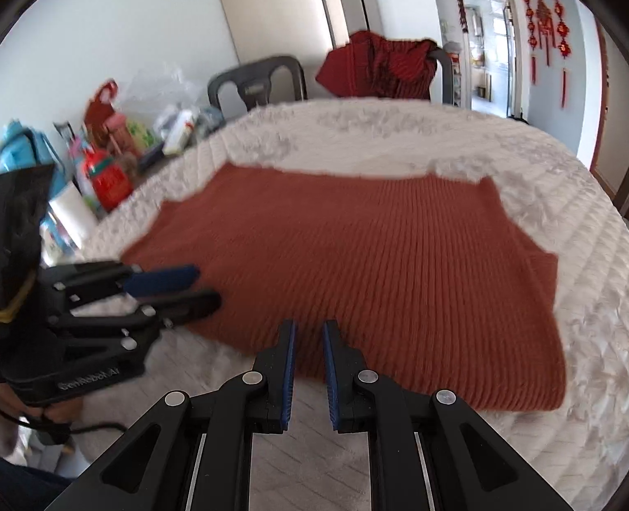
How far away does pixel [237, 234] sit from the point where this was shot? 187 millimetres
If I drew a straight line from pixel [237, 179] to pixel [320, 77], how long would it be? 776 millimetres
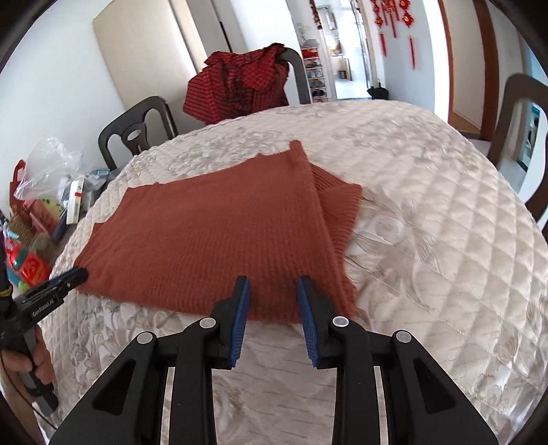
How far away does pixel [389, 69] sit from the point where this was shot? 1939 millimetres
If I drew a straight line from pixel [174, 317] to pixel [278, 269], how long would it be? 95 millimetres
